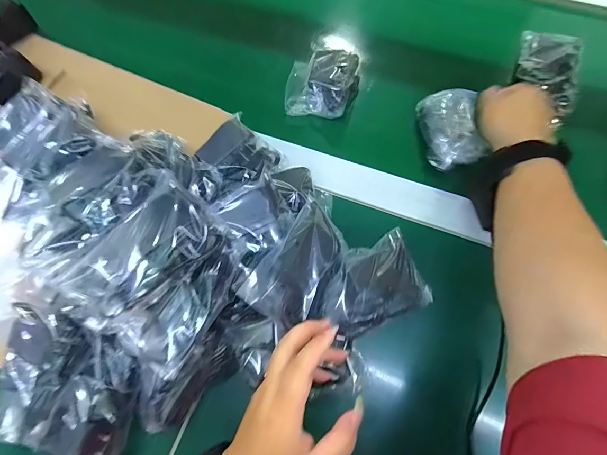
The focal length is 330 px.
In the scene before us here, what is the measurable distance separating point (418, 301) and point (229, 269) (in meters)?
0.188

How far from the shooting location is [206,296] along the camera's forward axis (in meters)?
0.285

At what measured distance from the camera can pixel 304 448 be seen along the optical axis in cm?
22.4

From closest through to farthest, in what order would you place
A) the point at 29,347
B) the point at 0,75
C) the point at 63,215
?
the point at 63,215 < the point at 29,347 < the point at 0,75

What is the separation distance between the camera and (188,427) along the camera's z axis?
32.6 centimetres

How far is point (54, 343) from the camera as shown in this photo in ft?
1.026

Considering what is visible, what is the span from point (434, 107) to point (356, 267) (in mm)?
250

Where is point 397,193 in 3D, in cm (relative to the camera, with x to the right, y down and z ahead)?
(11.4, -4.2, 39.9)

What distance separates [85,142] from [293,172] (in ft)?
0.676

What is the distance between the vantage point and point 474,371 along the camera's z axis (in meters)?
0.370

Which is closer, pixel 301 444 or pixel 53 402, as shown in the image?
pixel 301 444

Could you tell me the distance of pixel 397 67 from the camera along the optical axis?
1.915ft

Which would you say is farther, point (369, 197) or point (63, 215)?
point (369, 197)

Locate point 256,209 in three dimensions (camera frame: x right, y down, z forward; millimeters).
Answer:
(-49, -18, 338)

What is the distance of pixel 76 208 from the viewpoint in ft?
0.927

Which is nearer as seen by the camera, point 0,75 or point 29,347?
point 29,347

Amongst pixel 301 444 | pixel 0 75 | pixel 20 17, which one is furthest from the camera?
pixel 20 17

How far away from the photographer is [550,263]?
247 mm

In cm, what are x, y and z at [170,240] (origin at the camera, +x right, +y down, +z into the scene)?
(-11.0, 1.1, 27.1)

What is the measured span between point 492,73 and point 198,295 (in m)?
0.570

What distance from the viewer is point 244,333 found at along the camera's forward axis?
33.7 centimetres

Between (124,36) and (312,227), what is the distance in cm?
174.2

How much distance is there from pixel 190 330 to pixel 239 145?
0.750 feet
